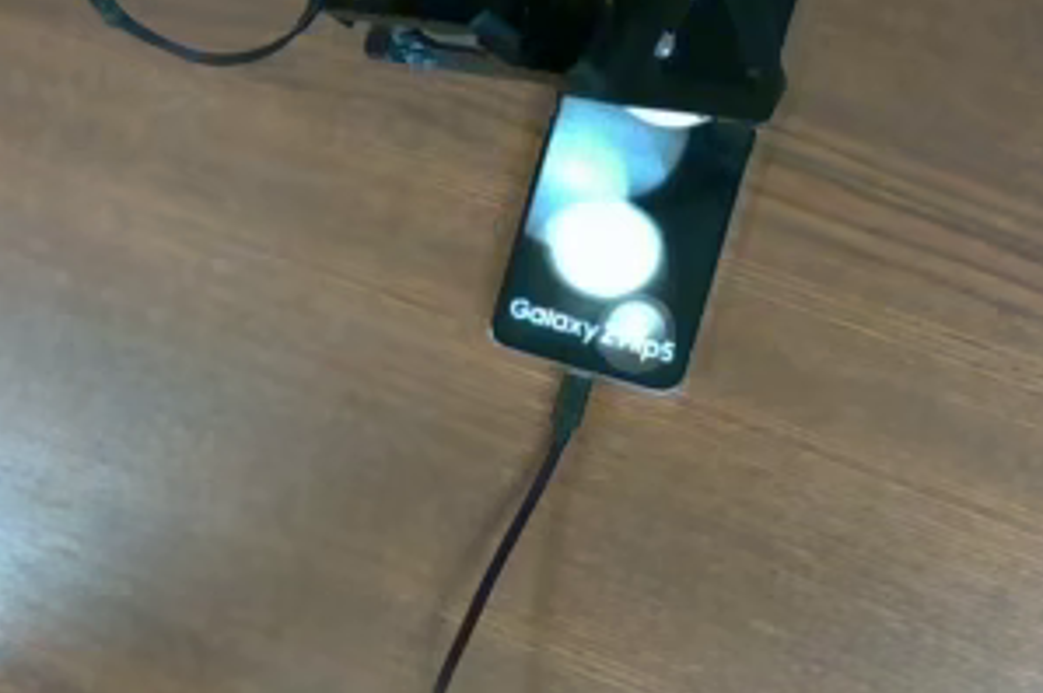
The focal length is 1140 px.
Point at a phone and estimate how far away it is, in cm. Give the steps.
Pixel: (638, 180)
Endpoints: (531, 209), (719, 263)
Size in the image = sqrt((719 - 531)^2 + (263 - 209)^2) = 196 px
Physical size ≈ 7.1 cm
Depth = focal length * physical size / size in the image = 1140 * 7.1 / 196 = 41.3 cm
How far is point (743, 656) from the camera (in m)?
0.400
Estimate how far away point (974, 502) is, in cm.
38.7
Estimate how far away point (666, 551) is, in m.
0.405
